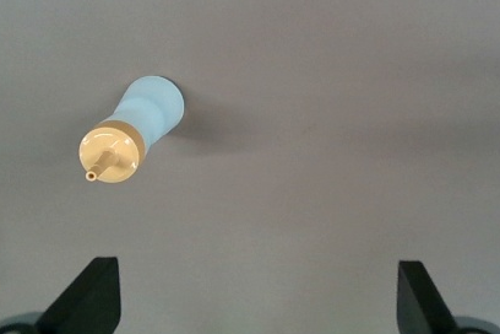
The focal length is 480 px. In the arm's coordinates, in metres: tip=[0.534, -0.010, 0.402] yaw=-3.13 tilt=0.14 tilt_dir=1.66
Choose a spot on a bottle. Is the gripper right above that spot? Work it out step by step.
Bottle: at (131, 132)
Where the gripper would land: (276, 62)
Offset right in the picture ≈ -0.126 m
Offset up in the picture ≈ -0.033 m
Picture right, in the arm's axes = (cos(yaw), sin(yaw)) = (cos(-3.13), sin(-3.13)) = (-1.000, -0.012)
Picture up, in the arm's axes = (-sin(yaw), cos(yaw)) = (0.012, -1.000)
Move = offset right × picture right + offset up × picture up = -0.126 × (-1.000, -0.012) + (-0.033) × (0.012, -1.000) = (0.126, 0.035) m
Goal = tip + move = (0.534, -0.010) + (0.126, 0.035) = (0.660, 0.025) m
Length of the move = √(0.126² + 0.035²) = 0.131 m
Lined up (within 0.02 m)? 0.131 ≥ 0.02, so no
